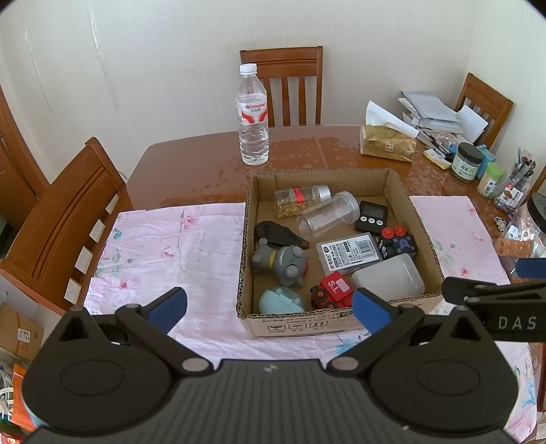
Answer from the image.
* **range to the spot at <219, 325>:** 0.32 m
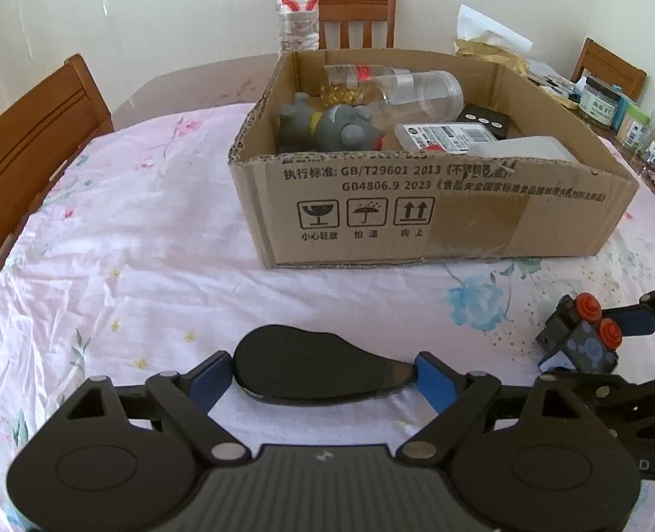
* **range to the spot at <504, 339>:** 0.16 m
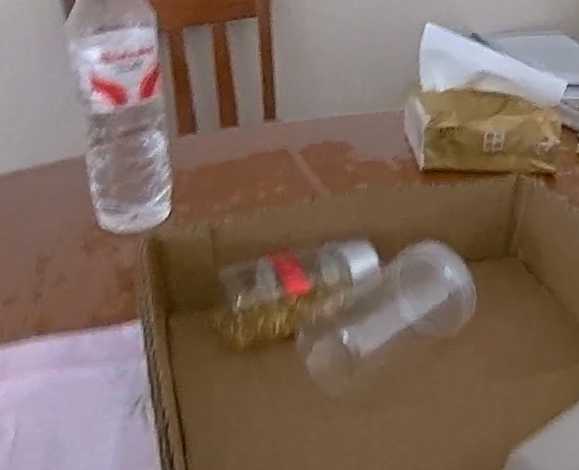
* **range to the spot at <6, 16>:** 1.09 m
